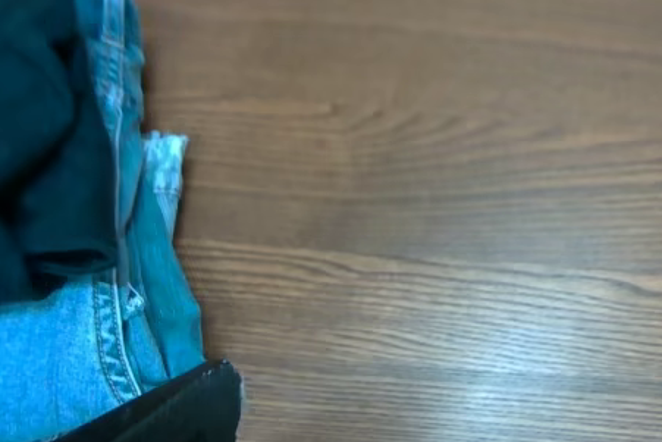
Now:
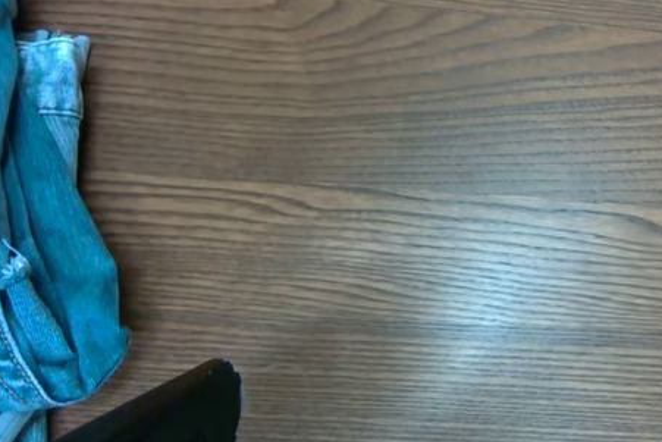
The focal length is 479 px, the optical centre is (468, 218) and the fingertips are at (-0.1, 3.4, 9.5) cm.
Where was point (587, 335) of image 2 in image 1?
[584, 383]
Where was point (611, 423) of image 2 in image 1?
out of view
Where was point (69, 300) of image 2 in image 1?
[166, 334]
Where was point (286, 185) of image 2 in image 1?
[334, 252]
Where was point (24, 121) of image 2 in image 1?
[143, 197]
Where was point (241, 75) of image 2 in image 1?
[301, 166]
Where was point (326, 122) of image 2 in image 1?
[367, 203]
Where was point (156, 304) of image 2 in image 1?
[223, 347]
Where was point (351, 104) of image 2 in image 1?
[388, 189]
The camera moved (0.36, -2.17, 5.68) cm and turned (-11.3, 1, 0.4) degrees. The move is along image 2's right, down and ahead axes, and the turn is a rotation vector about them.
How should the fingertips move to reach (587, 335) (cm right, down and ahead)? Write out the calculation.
Match in image 1: (584, 383)
Lens distortion: small
With the camera's turn undone = (584, 383) rotated by (11.3, -1, -0.4) degrees = (571, 282)
Disparity in y = 282 - 335 = -53 px
Pixels from centre = 282 - 218 = 64 px
Depth = (focal length · move down - pixels from centre · move ahead) / disparity = (479 · (-2.17) - 64 · 5.68) / (-53) = (-1039.43 - 363.52) / (-53) = -1402.95 / (-53) = 26.5 cm
Right of the camera = (x - centre x) · depth / focal length = (587 - 468) · 26.5 / 479 = 6.6 cm
Down from the camera = (y - centre y) · depth / focal length = (335 - 218) · 26.5 / 479 = 6.5 cm
From the fingertips = (right, down, depth) - fingertips = (6.6, 6.5, 26.5) - (-0.1, 3.4, 9.5) = (6.7, 3.1, 17.0) cm
Would closing now pinch that exact spot? no
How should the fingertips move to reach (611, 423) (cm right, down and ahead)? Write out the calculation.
Match in image 1: out of view, so can't triangulate
Depth by eye ≈ 25.3 cm
Right of the camera = (x - centre x) · depth / focal length = (611 - 468) · 25.3 / 479 = 7.6 cm
Down from the camera = (y - centre y) · depth / focal length = (423 - 218) · 25.3 / 479 = 10.8 cm
From the fingertips = (right, down, depth) - fingertips = (7.6, 10.8, 25.3) - (-0.1, 3.4, 9.5) = (7.7, 7.4, 15.8) cm
Would closing now pinch that exact spot? no
